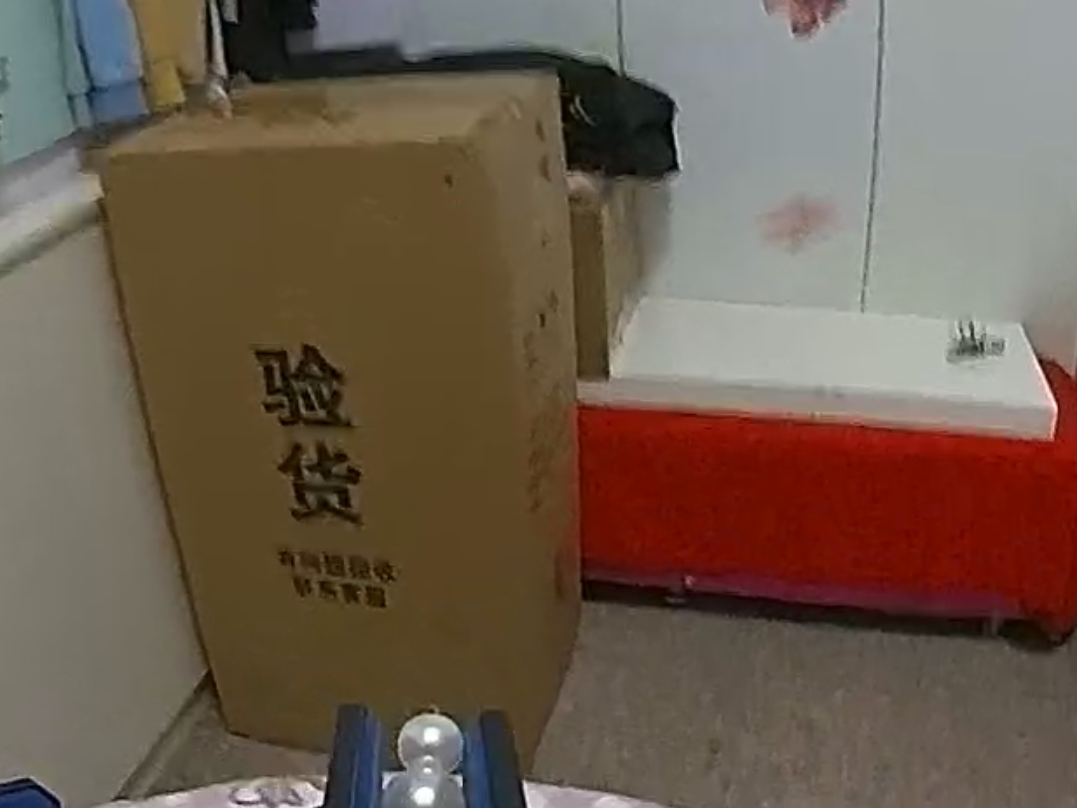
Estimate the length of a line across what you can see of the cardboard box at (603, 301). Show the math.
Real span ≈ 28.1 cm
Endpoints: (596, 378), (615, 179)
Span in the image = sqrt((615 - 596)^2 + (378 - 179)^2) = 200 px
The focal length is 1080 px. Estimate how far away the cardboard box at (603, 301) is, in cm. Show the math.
Distance = focal length * real span / span in the image = 1080 * 28.1 / 200 = 151.7 cm
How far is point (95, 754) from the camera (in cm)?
124.3
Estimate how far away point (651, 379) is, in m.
1.459
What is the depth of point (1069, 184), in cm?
137.6
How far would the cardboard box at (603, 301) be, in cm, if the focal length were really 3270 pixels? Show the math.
Distance = focal length * real span / span in the image = 3270 * 28.1 / 200 = 459.4 cm
